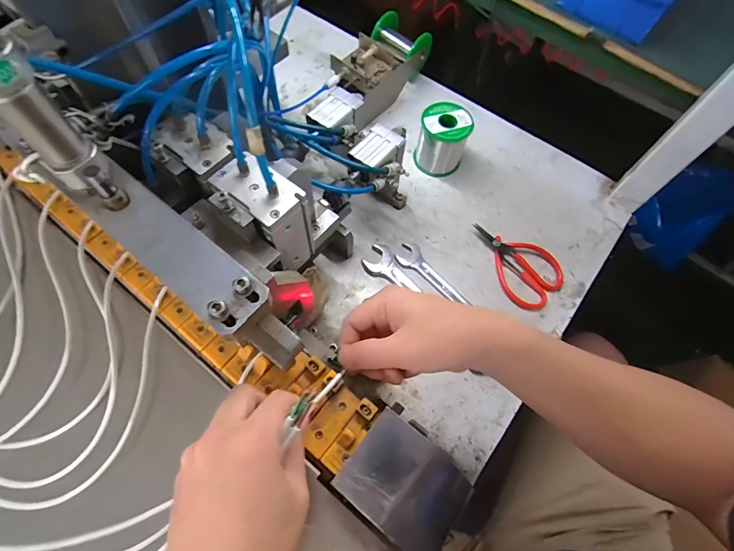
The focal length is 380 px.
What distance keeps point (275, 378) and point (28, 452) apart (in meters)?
0.180

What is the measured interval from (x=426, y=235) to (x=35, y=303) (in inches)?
16.52

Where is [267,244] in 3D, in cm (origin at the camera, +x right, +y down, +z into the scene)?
(-8.1, -2.5, 30.8)

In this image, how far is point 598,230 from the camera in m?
0.536

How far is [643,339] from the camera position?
1.435 meters

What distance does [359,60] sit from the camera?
53.6 cm

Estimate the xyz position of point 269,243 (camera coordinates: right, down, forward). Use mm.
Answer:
(-79, -26, 308)

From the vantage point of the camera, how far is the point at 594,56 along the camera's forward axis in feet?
1.776

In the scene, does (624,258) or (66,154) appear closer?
(66,154)

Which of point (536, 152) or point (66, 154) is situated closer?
point (66, 154)

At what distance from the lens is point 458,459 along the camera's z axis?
394 millimetres

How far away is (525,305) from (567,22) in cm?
38.6

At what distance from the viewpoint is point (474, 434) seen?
40.5 cm

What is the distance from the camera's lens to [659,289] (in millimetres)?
1258

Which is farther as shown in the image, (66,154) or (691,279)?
(691,279)

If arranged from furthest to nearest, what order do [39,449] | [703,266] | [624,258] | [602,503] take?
[624,258] > [703,266] > [602,503] > [39,449]

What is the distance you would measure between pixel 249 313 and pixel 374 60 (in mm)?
472

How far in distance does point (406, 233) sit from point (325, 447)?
31.0 centimetres

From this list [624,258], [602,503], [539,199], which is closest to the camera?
[602,503]

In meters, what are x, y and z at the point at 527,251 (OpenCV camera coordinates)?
(0.210, -0.032, 0.495)

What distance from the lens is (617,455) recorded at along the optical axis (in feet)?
0.995

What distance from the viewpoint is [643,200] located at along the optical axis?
1.738 ft

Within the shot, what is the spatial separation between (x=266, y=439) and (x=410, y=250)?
333mm
